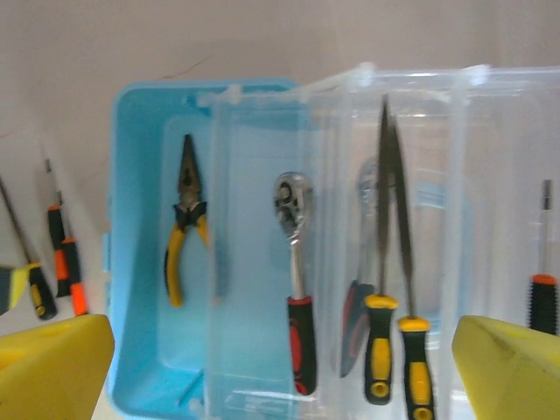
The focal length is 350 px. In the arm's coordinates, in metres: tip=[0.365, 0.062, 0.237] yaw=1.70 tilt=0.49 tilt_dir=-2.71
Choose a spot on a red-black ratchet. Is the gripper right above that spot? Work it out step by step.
Red-black ratchet: pixel (297, 297)
Where the gripper would land: (313, 259)
Error right in the picture ~ -0.009 m
Error up in the picture ~ -0.025 m
Picture right, in the arm's axes = (cos(yaw), sin(yaw)) = (cos(1.70), sin(1.70)) = (-0.129, 0.992)
Picture up, in the arm's axes = (-sin(yaw), cos(yaw)) = (-0.992, -0.129)
Move = error right * picture right + error up * picture up = -0.009 * (-0.129, 0.992) + (-0.025) * (-0.992, -0.129) = (0.026, -0.006) m
Target = tip + move = (0.365, 0.062) + (0.026, -0.006) = (0.391, 0.056) m
Length of the move = sqrt(0.026**2 + (-0.006)**2) = 0.027 m
Lined up (within 0.02 m)? 0.027 >= 0.02, so no
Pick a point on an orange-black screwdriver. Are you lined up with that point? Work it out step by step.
Orange-black screwdriver: pixel (542, 302)
Where the gripper would land: (313, 259)
Error right in the picture ~ 0.122 m
Error up in the picture ~ -0.013 m
Picture right, in the arm's axes = (cos(yaw), sin(yaw)) = (cos(1.70), sin(1.70)) = (-0.129, 0.992)
Picture up, in the arm's axes = (-sin(yaw), cos(yaw)) = (-0.992, -0.129)
Move = error right * picture right + error up * picture up = 0.122 * (-0.129, 0.992) + (-0.013) * (-0.992, -0.129) = (-0.003, 0.123) m
Target = tip + move = (0.365, 0.062) + (-0.003, 0.123) = (0.362, 0.185) m
Length of the move = sqrt((-0.003)**2 + 0.123**2) = 0.123 m
Lined up (within 0.02 m)? 0.123 >= 0.02, so no
